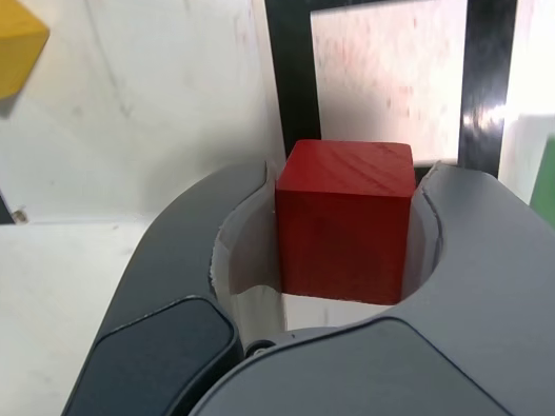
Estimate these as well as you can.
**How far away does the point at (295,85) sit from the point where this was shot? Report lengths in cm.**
About 18.3 centimetres from the camera.

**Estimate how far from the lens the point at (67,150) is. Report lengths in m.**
Roughly 0.217 metres.

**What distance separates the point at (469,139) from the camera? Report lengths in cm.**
It's roughly 18.3 centimetres from the lens.

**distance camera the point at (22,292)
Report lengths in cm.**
Looks like 27.4 centimetres.

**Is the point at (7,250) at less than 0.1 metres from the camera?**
no

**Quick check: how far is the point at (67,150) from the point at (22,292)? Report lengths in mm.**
121 millimetres or so.

